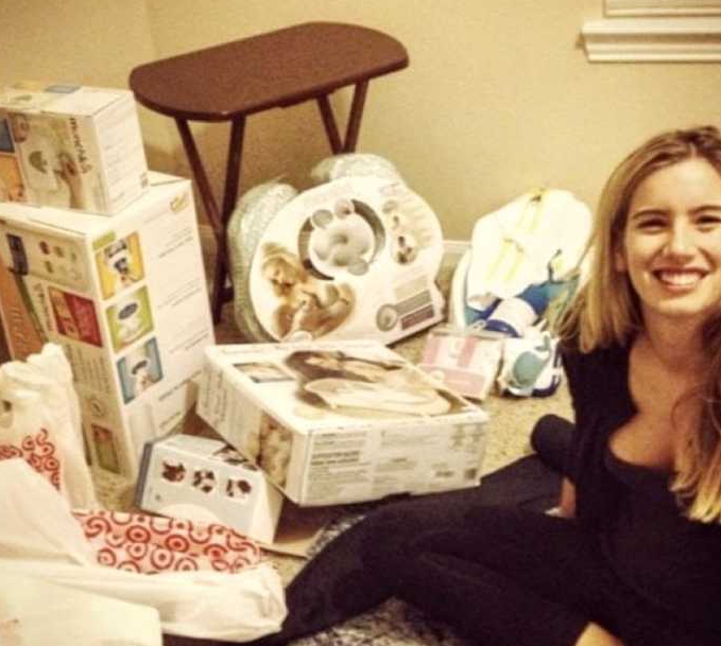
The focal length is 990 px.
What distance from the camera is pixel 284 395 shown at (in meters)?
1.58

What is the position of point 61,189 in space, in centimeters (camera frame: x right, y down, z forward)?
(-50, -22, 166)

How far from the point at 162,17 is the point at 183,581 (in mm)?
1528

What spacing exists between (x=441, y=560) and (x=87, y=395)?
0.73 meters

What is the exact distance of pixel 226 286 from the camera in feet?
7.47

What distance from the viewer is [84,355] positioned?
1674 millimetres

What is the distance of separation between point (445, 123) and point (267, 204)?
552mm

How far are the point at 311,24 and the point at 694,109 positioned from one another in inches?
33.5

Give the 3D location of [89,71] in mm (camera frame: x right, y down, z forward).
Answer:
(-591, -550, 2184)

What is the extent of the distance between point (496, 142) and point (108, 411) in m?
1.10

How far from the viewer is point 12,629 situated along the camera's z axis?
1099 millimetres

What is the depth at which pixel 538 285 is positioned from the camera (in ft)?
6.64

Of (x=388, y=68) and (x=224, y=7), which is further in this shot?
(x=224, y=7)

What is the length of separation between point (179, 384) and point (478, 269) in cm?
68

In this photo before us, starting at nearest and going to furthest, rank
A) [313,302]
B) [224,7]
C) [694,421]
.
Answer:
[694,421]
[313,302]
[224,7]

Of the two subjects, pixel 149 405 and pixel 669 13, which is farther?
pixel 669 13

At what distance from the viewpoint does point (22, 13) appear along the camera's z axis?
195 centimetres

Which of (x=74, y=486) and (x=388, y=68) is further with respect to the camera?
(x=388, y=68)

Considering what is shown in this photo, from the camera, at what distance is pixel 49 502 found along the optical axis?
1289mm

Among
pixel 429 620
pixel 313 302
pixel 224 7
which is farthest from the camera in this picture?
pixel 224 7

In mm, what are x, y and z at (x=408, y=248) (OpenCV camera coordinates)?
(99, -154, 2049)

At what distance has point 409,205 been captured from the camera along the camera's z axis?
2.06 metres

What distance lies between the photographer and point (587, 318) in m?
1.21
